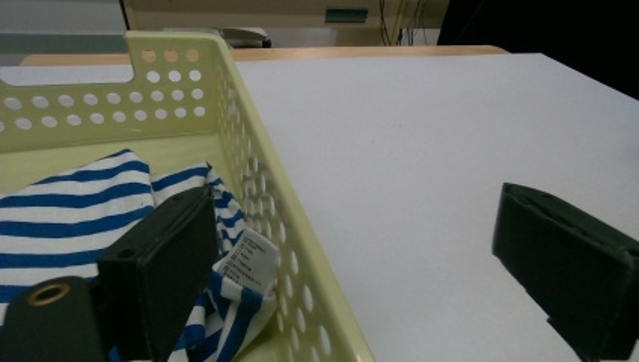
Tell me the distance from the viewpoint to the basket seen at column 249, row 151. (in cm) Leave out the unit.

17.7

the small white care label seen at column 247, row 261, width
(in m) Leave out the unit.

0.024

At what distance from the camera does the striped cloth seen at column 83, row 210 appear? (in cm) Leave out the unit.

18.1

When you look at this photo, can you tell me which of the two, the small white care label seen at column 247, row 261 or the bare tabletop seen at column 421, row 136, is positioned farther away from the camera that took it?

bare tabletop

